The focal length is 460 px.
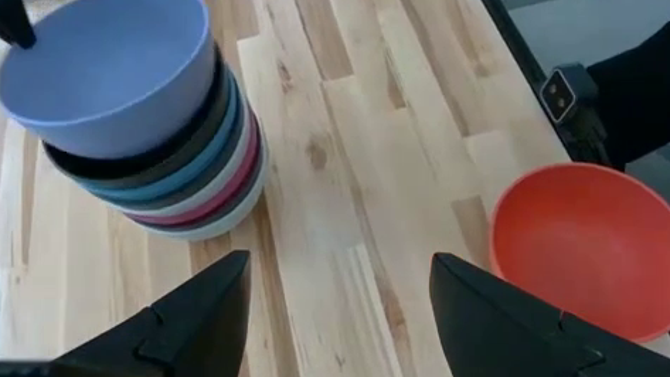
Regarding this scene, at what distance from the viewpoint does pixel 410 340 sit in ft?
1.366

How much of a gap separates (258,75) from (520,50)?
1.040ft

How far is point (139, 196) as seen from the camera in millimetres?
323

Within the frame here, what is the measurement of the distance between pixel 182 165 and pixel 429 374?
27.5 centimetres

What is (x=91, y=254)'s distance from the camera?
1.545 feet

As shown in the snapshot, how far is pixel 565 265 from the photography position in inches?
16.98

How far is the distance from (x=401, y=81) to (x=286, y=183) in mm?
186

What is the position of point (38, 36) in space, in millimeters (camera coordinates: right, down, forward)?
(-220, -113, 327)

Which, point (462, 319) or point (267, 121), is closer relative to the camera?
point (462, 319)

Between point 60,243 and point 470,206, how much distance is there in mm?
438

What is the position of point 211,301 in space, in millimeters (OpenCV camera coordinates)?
(-21, 19, 76)

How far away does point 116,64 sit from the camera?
0.348 m

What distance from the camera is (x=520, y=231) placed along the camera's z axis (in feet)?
1.436

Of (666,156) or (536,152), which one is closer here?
(536,152)

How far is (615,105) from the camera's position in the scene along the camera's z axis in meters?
0.772

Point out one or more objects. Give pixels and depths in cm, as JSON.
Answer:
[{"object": "lavender bowl", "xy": [106, 64], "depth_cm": 34.6}, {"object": "red bowl", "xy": [589, 248], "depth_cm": 43.4}]

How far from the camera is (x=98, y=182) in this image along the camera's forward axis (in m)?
0.309

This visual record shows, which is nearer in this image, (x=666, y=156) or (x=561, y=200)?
(x=561, y=200)
